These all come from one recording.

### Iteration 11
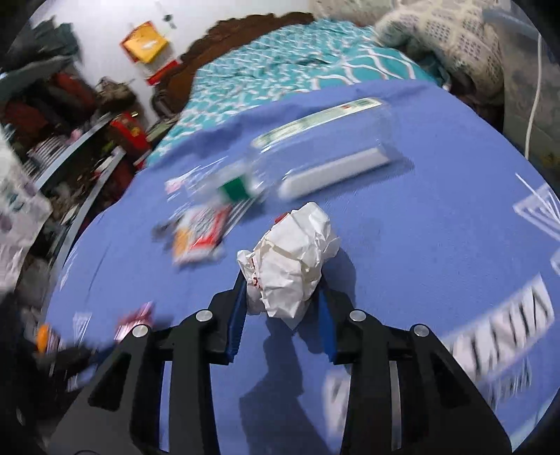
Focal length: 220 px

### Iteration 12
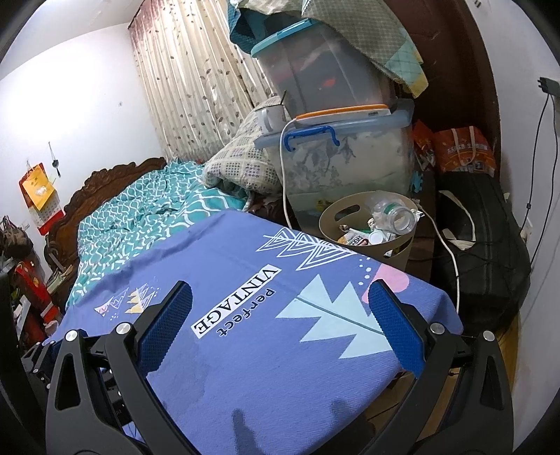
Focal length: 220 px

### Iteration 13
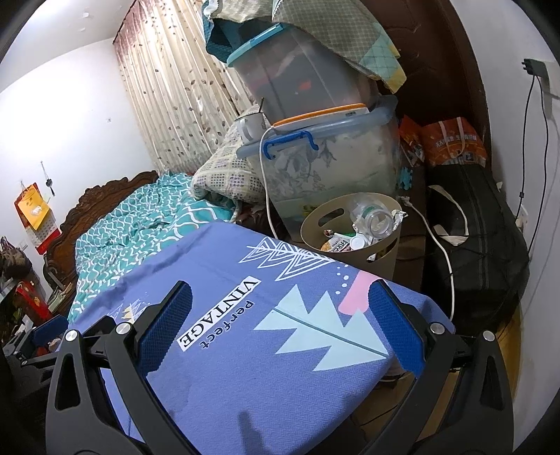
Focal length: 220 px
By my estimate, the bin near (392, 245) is 35.7 centimetres from the camera.
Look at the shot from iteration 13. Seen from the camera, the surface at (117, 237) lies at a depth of 132.1 centimetres.
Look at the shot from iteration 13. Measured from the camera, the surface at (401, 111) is 93.9 centimetres away.
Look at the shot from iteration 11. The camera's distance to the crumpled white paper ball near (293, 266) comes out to 9.5 centimetres.
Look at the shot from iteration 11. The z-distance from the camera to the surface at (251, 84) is 81.2 centimetres.
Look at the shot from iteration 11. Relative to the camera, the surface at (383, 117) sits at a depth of 15.2 centimetres.
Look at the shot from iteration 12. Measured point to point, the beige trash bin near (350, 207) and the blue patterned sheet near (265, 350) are 40.6 centimetres apart.
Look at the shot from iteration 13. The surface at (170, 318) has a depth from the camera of 8.7 centimetres.
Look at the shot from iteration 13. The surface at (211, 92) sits 128.7 centimetres from the camera.
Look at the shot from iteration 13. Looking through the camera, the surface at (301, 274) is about 31.6 centimetres away.
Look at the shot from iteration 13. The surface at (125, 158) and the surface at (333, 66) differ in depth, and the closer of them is the surface at (333, 66).
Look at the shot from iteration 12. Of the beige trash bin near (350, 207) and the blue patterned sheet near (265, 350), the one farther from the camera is the beige trash bin.
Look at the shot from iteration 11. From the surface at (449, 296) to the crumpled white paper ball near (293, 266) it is 9.9 centimetres.
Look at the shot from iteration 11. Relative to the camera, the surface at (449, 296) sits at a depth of 9.5 centimetres.
